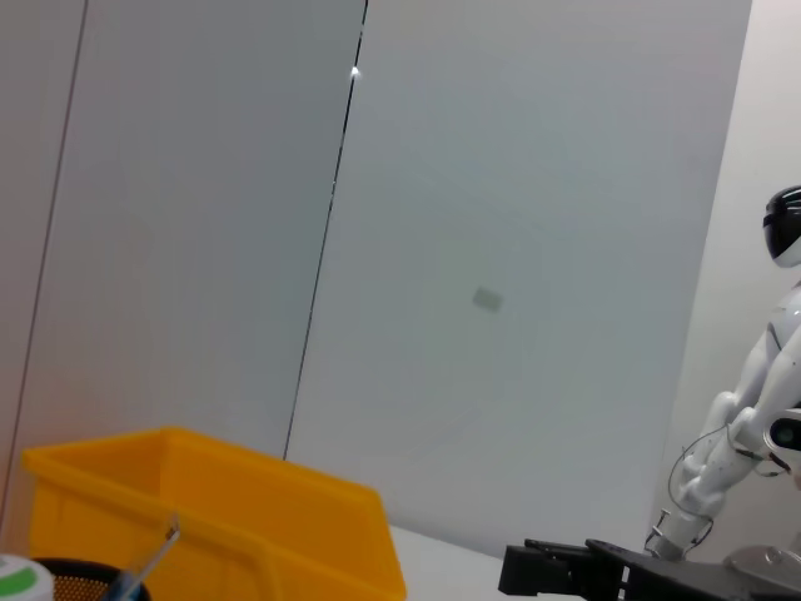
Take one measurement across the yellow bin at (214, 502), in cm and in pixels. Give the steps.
Physical size ≈ 22.2 cm
Edges: (31, 514), (384, 514)
Apparent size = 384 − 31 = 353 px
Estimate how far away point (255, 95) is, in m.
0.684
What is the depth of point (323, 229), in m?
0.872
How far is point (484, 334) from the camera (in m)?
0.824
